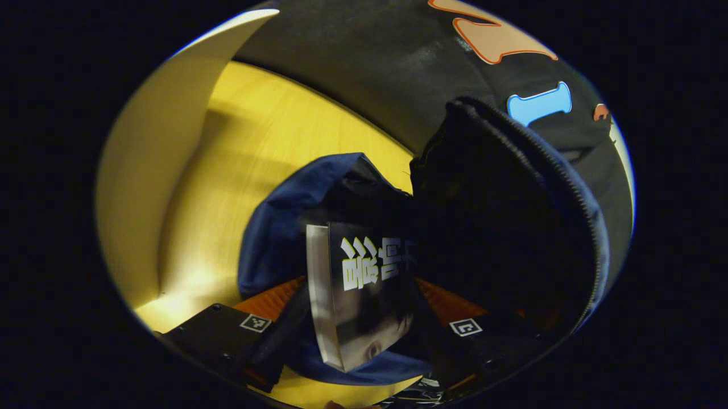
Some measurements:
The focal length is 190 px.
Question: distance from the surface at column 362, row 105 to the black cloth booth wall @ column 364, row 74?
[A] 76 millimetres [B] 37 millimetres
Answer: A

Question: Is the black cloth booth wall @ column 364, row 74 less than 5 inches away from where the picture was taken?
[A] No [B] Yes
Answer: A

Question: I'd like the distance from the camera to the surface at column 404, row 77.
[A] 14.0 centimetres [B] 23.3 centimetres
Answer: B

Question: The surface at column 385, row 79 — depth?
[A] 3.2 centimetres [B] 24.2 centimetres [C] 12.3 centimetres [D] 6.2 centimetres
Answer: B

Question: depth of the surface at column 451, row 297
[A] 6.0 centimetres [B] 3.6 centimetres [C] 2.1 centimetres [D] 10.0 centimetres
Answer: D

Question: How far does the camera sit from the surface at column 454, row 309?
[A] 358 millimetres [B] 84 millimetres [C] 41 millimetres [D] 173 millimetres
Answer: B

